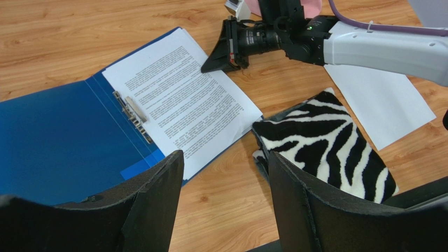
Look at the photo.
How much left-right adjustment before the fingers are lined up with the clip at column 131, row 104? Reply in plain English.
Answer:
In the left-right direction, the clip at column 131, row 104 is displaced from the claw by 207 millimeters to the left.
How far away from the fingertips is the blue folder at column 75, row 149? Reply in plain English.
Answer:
The gap from the gripper tips to the blue folder at column 75, row 149 is around 424 millimeters.
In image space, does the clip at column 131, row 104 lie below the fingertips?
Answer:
No.
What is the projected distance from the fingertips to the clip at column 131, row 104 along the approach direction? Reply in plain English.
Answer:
Along the gripper's pointing direction, the clip at column 131, row 104 lies ahead of the fingertips by 267 millimeters.
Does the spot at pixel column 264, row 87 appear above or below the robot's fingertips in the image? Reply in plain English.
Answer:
The spot at pixel column 264, row 87 appears above the robot's fingertips in the image.
